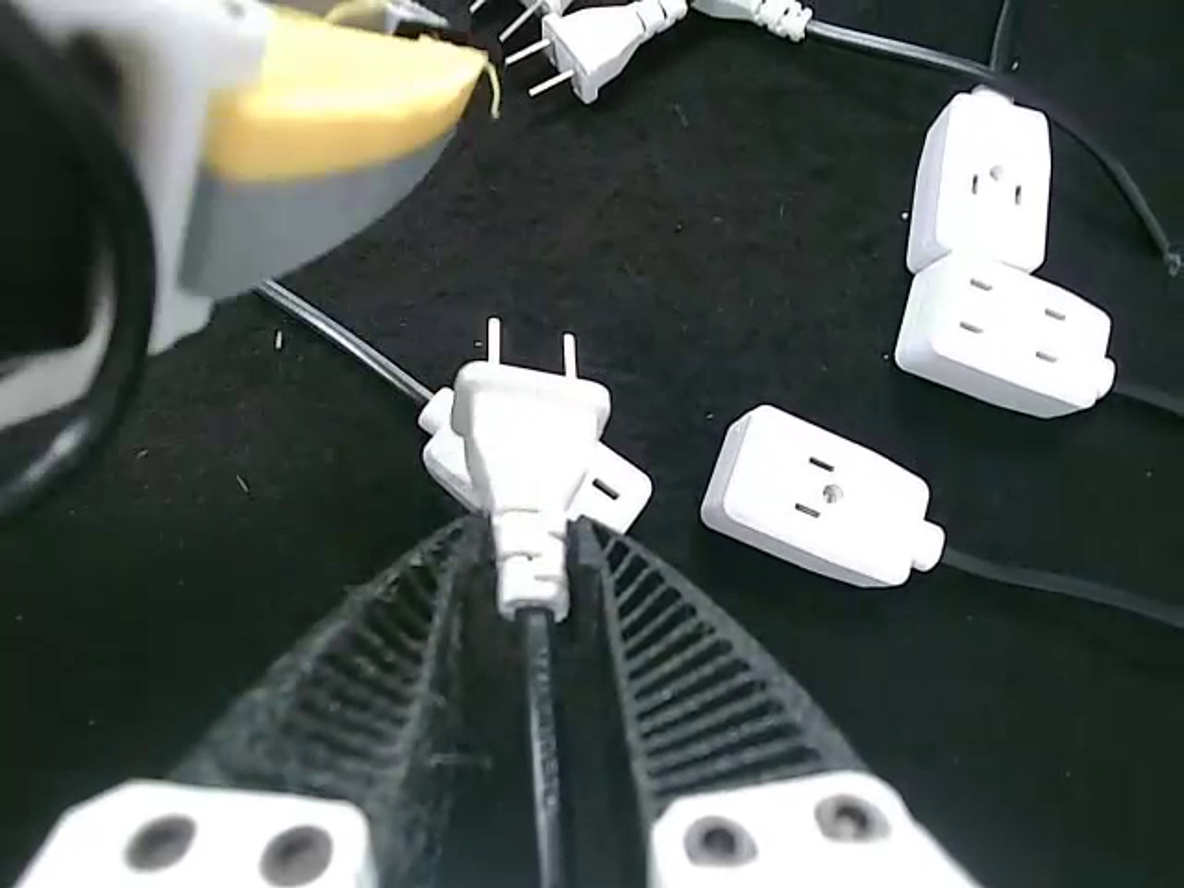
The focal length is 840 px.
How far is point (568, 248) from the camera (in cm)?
22.6
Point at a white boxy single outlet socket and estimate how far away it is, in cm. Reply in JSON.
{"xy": [814, 496], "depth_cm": 19.7}
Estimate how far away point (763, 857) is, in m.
0.07
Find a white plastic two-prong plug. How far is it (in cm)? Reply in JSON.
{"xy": [528, 422], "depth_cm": 12.7}
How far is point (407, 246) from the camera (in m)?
0.22
